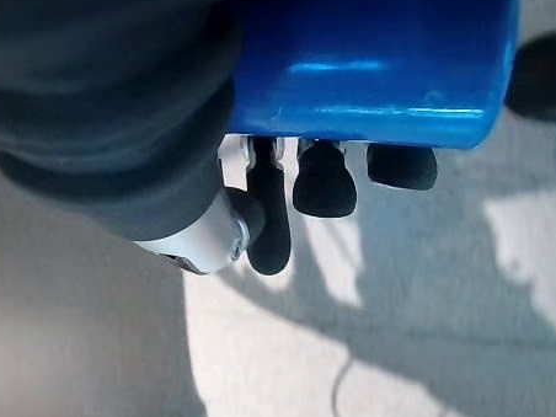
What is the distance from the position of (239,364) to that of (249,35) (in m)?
0.37

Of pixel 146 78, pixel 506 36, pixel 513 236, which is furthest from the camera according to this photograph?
pixel 513 236

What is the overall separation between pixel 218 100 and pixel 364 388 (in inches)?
15.01

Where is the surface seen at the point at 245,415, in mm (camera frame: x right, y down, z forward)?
(-35, 221, 407)

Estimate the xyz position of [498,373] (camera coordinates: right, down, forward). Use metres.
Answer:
(0.207, 0.155, 0.358)

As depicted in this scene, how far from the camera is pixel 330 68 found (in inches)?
3.62

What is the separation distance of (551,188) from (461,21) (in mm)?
318

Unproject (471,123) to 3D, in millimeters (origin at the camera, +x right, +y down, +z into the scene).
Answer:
(42, -18, 86)

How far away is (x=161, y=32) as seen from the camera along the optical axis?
52mm

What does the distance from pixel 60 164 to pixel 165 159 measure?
1.5cm

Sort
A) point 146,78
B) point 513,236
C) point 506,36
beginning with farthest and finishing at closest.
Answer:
point 513,236 > point 506,36 > point 146,78

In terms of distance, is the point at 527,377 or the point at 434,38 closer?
the point at 434,38

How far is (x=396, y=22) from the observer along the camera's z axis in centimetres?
8.6

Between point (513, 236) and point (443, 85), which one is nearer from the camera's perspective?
point (443, 85)

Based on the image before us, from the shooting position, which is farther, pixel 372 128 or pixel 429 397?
pixel 429 397

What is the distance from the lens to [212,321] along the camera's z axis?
39.4cm

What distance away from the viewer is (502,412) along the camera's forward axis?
36.1 cm

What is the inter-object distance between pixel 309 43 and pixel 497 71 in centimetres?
4.1

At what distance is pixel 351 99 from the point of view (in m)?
0.09

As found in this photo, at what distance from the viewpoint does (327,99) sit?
94 mm

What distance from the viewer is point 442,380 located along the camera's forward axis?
14.51 inches

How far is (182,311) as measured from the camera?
15.64 inches

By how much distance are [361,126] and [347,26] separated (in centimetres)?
2.2
